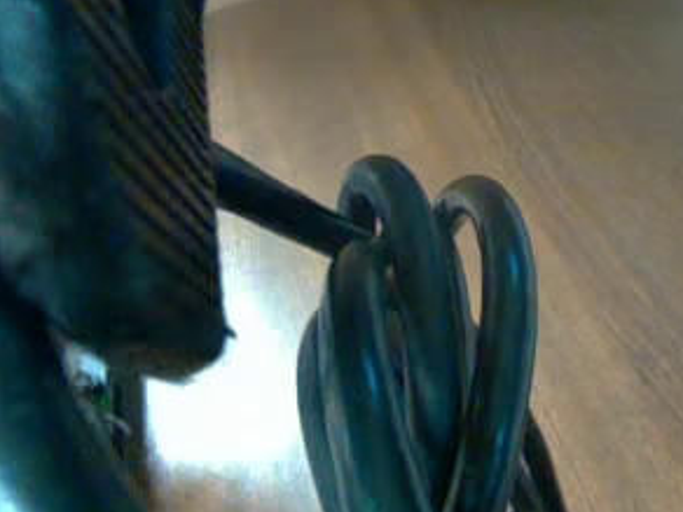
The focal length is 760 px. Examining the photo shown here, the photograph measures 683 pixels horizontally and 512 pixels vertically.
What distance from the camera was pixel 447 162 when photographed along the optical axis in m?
0.633

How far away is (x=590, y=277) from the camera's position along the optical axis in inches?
19.77

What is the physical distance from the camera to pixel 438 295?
0.096 metres

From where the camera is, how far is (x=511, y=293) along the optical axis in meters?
0.095

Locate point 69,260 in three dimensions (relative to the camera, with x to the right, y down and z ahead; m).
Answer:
(-0.015, 0.000, 0.047)

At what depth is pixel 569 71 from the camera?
67.6 centimetres

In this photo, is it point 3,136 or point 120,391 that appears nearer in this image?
point 3,136

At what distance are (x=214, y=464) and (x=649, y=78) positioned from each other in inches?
18.74

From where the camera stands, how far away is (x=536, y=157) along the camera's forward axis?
605mm

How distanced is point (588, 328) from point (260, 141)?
1.224 ft

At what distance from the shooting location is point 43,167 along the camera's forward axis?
4.6 centimetres

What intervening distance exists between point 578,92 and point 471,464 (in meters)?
0.618

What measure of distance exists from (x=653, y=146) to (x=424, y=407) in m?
0.551

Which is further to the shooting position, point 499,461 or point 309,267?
point 309,267

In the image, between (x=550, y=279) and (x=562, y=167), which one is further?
(x=562, y=167)

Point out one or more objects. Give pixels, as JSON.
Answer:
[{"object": "cables", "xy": [415, 400]}]

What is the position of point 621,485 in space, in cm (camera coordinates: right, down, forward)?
(15.4, 12.7, 39.5)

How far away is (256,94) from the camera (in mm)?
789
